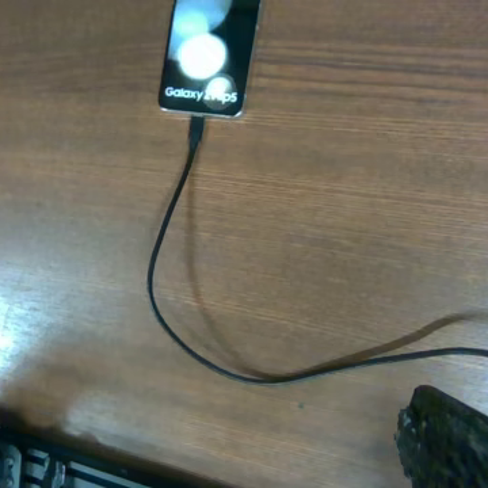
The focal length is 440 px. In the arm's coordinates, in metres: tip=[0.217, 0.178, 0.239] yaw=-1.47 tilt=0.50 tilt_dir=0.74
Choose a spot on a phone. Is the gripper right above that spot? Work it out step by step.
Phone: at (213, 25)
Spot straight below the gripper: (304, 280)
Error right in the image ~ -0.070 m
Error up in the image ~ 0.195 m
Image right, in the arm's axes = (cos(yaw), sin(yaw)) = (cos(-1.47), sin(-1.47)) = (0.101, -0.995)
Image up, in the arm's axes = (-sin(yaw), cos(yaw)) = (0.995, 0.101)
Move = error right * image right + error up * image up = -0.070 * (0.101, -0.995) + 0.195 * (0.995, 0.101) = (0.187, 0.089) m
New position = tip + move = (0.217, 0.178) + (0.187, 0.089) = (0.404, 0.267) m
Length of the move = sqrt(0.187**2 + 0.089**2) = 0.207 m
Lined up (within 0.02 m)? 0.207 >= 0.02, so no
